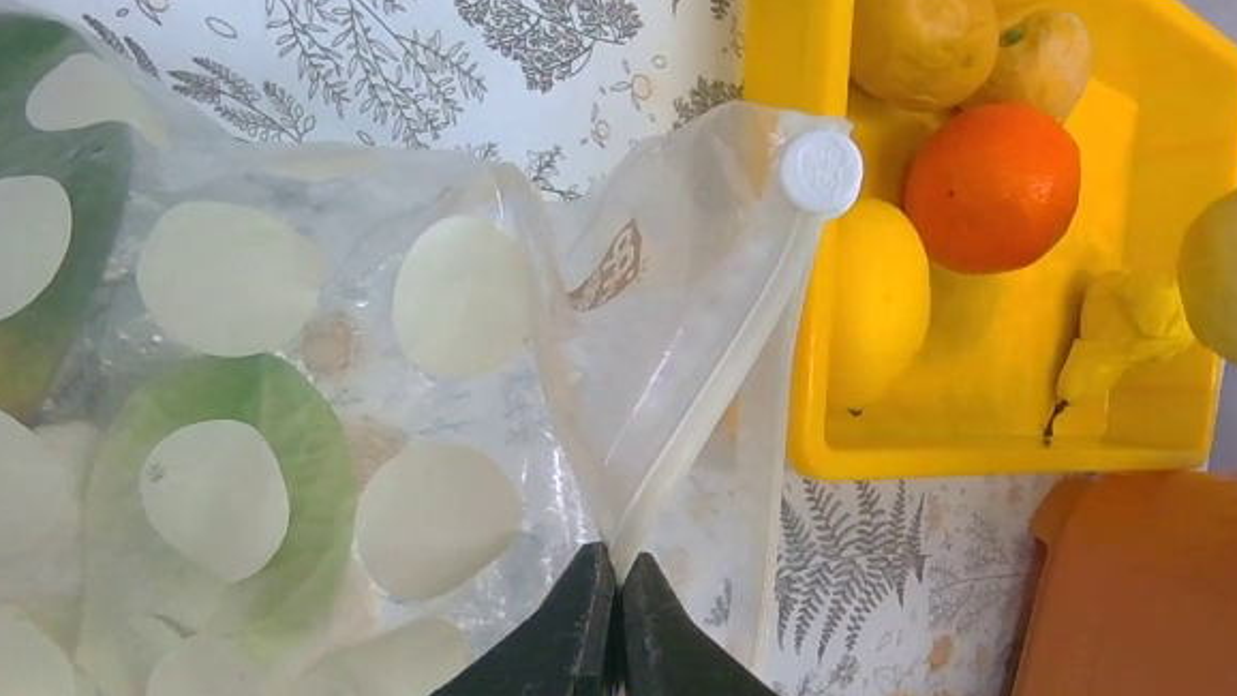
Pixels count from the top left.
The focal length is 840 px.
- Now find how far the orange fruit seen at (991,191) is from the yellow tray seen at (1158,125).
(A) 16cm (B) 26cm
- B
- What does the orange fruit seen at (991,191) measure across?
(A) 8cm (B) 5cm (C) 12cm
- A
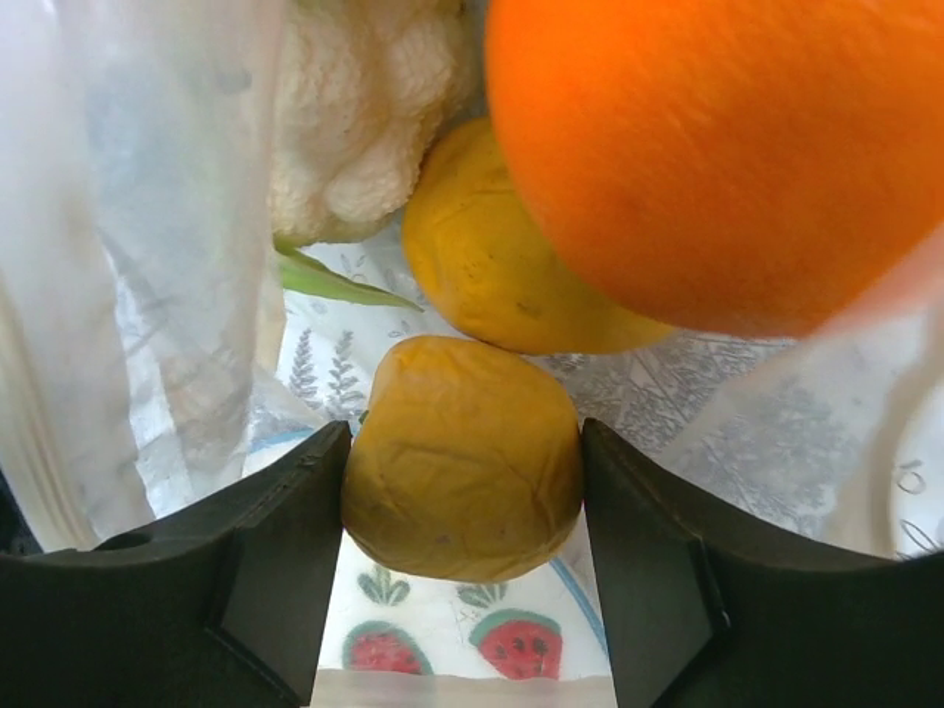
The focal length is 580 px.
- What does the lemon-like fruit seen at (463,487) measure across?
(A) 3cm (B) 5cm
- B
